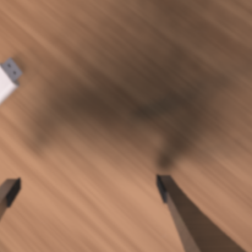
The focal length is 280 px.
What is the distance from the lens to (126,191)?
18.0cm

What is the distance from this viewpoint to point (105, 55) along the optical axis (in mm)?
167

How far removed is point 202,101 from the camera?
16.1cm

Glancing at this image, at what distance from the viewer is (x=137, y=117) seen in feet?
0.558

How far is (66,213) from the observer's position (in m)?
0.191

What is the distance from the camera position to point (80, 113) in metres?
0.177

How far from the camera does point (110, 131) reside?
0.175 metres

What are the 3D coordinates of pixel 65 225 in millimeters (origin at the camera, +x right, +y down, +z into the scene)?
(-42, 66, 193)

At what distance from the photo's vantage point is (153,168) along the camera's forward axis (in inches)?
6.85

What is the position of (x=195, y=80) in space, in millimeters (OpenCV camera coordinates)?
(39, -27, 160)

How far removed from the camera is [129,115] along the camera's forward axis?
17.1 centimetres

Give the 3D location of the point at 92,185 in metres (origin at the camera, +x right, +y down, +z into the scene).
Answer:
(-0.022, 0.038, 0.184)
